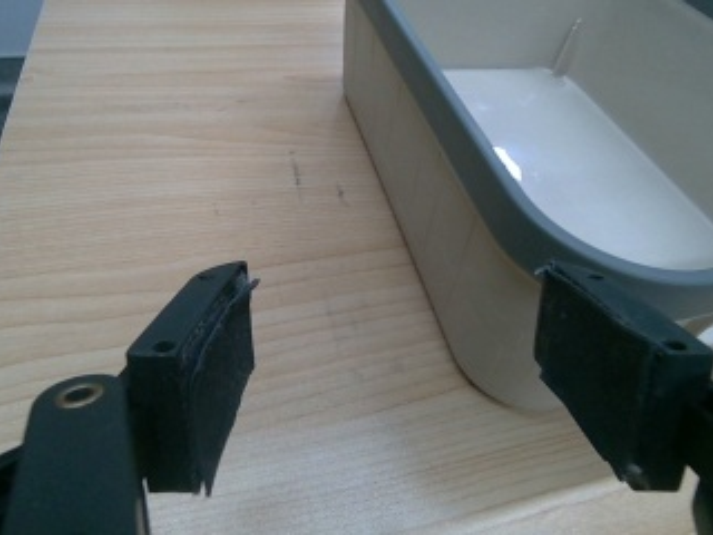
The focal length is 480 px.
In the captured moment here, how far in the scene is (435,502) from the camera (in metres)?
0.159

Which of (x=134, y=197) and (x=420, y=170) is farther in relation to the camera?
(x=134, y=197)

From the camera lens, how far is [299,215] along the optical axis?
238 millimetres

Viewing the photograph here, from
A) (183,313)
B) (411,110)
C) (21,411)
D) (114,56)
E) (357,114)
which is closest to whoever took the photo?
(183,313)

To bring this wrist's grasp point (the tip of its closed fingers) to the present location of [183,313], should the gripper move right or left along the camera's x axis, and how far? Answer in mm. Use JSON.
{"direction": "left", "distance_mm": 36}

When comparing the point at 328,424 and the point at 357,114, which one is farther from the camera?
the point at 357,114

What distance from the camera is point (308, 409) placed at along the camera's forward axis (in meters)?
0.175

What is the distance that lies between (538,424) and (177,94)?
0.268 meters

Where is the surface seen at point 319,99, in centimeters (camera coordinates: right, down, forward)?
(-2.4, -10.8, 30.8)

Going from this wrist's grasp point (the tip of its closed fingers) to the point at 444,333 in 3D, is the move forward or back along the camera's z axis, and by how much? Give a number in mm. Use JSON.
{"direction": "forward", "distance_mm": 85}

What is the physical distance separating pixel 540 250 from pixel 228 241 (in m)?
0.146

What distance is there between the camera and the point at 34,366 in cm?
17.1

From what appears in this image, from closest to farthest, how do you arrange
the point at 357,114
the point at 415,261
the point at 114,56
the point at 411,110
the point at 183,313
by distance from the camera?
the point at 183,313 < the point at 411,110 < the point at 415,261 < the point at 357,114 < the point at 114,56

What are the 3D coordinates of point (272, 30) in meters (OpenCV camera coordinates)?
(-0.064, -0.181, 0.364)

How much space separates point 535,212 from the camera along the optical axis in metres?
0.119

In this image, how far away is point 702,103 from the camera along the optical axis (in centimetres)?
26.5

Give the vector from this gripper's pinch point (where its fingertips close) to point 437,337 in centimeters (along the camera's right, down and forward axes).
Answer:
(2.6, 2.3, 8.9)

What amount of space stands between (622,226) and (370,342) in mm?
157

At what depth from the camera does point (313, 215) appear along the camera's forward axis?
24.0 cm

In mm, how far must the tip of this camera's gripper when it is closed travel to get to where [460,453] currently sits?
88

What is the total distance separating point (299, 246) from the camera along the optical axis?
0.737ft

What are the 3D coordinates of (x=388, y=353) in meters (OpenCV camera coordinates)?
(0.013, 0.034, 0.194)

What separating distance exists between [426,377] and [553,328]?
0.099 metres

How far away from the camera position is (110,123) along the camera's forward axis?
0.877 ft

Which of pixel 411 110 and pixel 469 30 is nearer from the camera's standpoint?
pixel 411 110

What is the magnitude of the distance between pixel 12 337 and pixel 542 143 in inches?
11.50

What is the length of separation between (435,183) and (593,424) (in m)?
0.114
